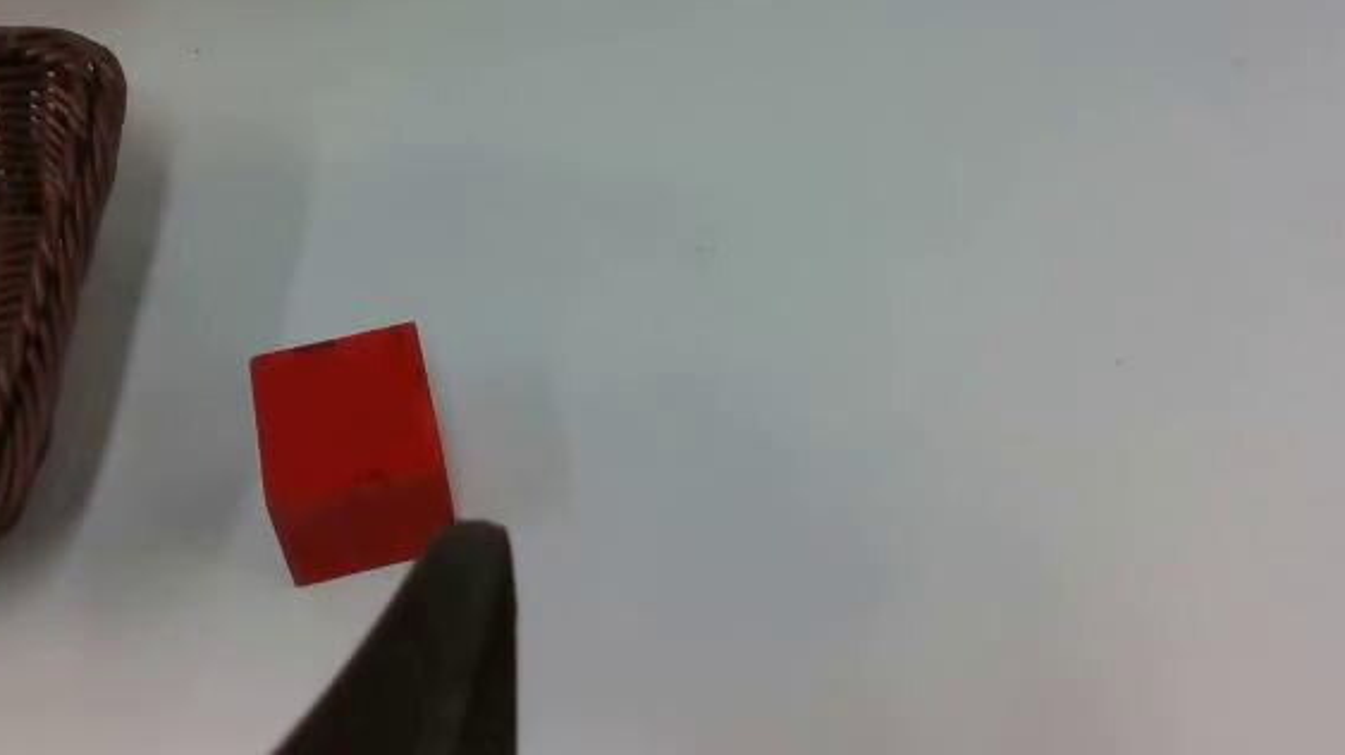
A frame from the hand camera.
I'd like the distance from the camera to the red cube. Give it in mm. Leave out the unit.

387

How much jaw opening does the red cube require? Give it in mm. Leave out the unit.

47

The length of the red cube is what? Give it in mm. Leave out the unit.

66

